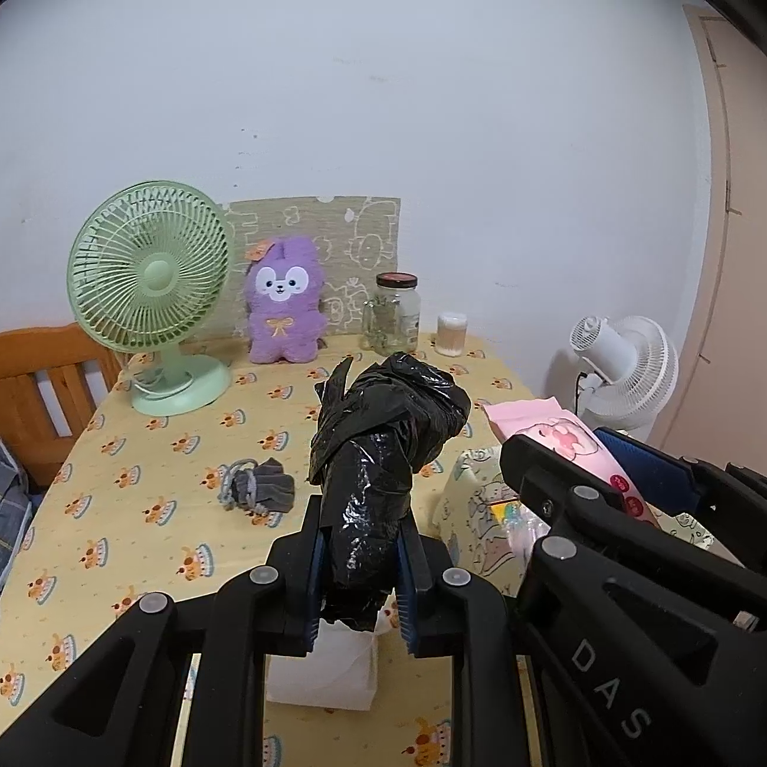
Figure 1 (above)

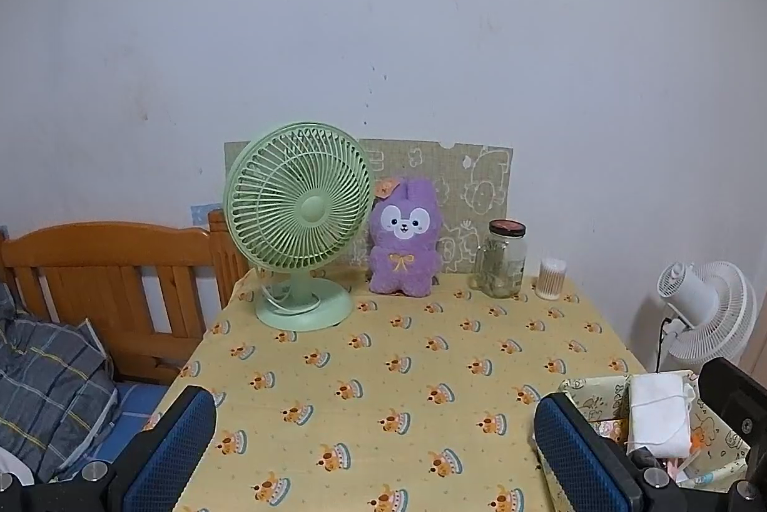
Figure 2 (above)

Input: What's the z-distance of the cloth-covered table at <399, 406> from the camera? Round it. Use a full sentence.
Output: Seen from the camera, the cloth-covered table at <399, 406> lies at a depth of 46cm.
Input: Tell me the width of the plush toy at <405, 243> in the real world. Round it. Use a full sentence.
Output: The width of the plush toy at <405, 243> is 13cm.
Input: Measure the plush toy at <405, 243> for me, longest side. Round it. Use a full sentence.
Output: At full length, the plush toy at <405, 243> measures close to 22cm.
